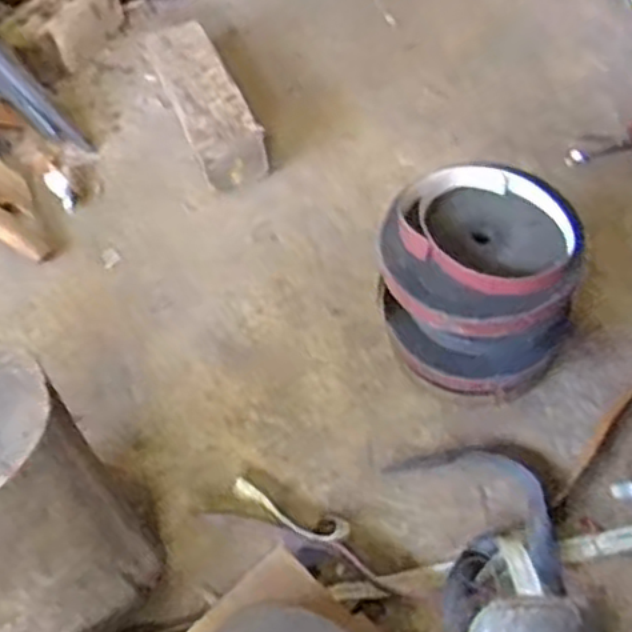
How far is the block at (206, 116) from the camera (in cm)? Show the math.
Edges: (168, 26), (249, 183)
Actual size ~ 27.7 cm
Apparent size = sqrt((249 - 168)**2 + (183 - 26)**2) = 177 px
Focal length ~ 870 px
Depth = focal length * actual size / apparent size = 870 * 27.7 / 177 = 136.2 cm
